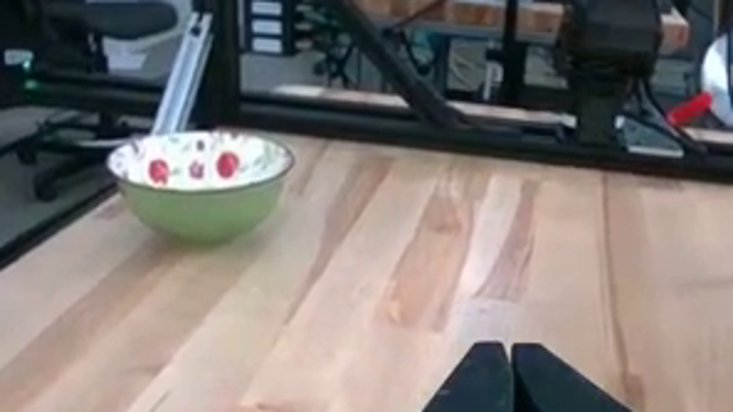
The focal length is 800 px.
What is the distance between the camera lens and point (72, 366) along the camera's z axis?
418 mm

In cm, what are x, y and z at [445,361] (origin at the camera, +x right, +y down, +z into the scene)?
(4.4, 8.4, 43.0)

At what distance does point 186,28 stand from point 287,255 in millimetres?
336

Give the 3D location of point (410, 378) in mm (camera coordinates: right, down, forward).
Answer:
(24, 90, 412)

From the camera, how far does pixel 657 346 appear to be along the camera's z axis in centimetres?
44.9

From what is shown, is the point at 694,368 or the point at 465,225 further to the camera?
the point at 465,225

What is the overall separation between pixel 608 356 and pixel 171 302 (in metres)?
0.254

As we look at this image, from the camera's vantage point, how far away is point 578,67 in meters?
0.720

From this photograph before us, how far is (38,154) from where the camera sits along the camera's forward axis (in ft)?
9.945

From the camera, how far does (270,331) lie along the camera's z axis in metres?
0.454

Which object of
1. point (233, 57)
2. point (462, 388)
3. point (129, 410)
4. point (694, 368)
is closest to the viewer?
point (462, 388)

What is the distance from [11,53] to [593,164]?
592mm

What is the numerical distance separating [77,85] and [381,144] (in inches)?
12.80

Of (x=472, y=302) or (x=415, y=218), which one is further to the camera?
(x=415, y=218)

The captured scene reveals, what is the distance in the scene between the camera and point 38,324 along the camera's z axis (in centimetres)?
45.3

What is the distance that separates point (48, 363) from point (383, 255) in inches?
8.78

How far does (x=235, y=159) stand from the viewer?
1.993 ft

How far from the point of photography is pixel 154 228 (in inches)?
21.56

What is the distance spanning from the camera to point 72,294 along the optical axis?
487mm

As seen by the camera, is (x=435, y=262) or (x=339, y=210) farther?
(x=339, y=210)

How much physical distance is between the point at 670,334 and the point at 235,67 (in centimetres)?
51.0

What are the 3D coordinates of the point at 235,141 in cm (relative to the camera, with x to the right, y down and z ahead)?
(-9.4, -4.6, 60.8)

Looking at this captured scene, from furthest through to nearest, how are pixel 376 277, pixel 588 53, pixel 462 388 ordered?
pixel 588 53 > pixel 376 277 > pixel 462 388
